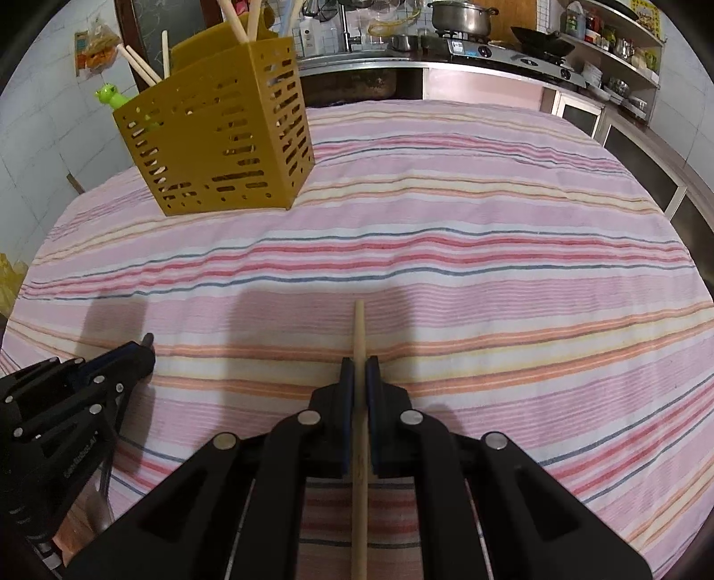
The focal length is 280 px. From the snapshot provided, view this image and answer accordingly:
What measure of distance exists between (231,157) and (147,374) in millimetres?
160

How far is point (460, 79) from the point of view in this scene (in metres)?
0.709

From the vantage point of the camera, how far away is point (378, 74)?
752 mm

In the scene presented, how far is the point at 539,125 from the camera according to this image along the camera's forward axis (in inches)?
10.50

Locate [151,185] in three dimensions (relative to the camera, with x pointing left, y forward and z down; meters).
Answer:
(0.200, 0.194, -0.104)

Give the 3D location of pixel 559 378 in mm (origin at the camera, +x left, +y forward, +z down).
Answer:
(-101, 105, 43)

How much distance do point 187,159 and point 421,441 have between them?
0.781ft

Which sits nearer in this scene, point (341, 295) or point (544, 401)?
point (544, 401)

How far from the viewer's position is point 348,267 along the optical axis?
157 mm

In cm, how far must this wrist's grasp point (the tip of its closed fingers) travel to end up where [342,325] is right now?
2.4

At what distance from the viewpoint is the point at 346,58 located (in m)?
0.782

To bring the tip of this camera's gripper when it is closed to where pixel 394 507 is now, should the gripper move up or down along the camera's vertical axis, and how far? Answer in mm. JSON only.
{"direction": "down", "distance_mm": 51}

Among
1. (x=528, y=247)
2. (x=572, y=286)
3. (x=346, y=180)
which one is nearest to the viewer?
(x=572, y=286)

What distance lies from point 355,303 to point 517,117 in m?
0.365

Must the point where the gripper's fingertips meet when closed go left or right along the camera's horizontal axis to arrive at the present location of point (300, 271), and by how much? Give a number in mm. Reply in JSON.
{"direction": "left", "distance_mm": 35}

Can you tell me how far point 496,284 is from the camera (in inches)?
5.53

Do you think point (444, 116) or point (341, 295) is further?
point (444, 116)

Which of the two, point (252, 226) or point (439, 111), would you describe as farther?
point (439, 111)

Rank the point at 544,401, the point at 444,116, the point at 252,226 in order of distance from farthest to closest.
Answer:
the point at 444,116 → the point at 252,226 → the point at 544,401

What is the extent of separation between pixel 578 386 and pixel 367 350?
0.113m

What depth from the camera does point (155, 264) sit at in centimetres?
18.2

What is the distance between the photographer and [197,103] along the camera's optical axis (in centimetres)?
13.1

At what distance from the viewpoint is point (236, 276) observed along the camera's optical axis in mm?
162

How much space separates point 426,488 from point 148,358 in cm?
16.3

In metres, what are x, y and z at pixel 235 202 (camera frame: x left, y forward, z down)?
(0.102, 0.205, -0.076)

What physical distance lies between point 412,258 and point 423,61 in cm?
91.5

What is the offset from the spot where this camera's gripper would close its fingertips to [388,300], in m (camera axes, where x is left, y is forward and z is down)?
(-0.015, 0.013, -0.033)
